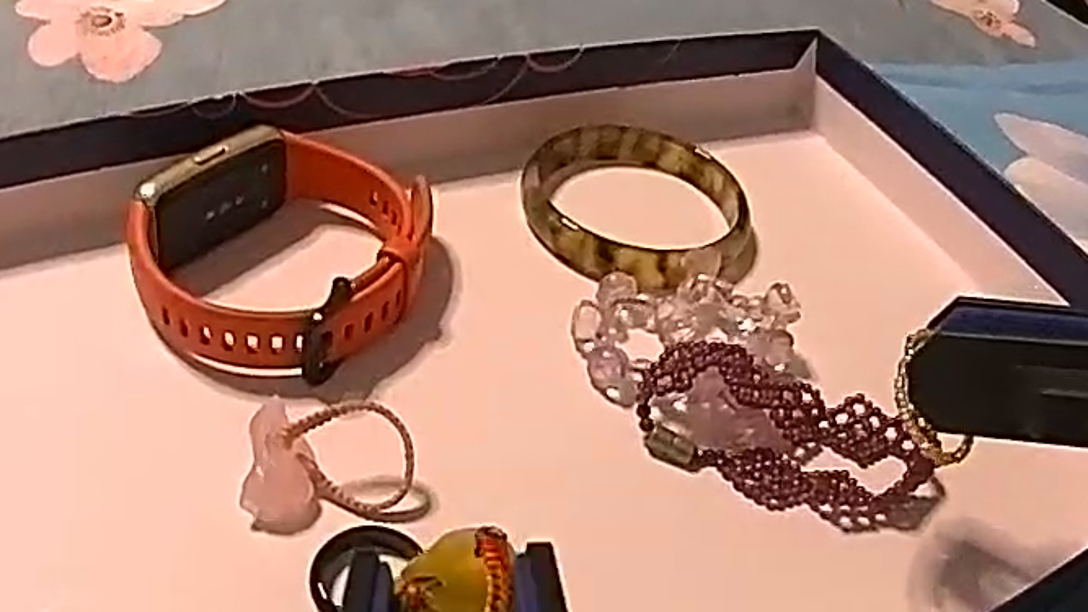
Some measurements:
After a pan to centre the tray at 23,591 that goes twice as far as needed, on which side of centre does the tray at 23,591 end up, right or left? right
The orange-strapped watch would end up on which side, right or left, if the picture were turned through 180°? right
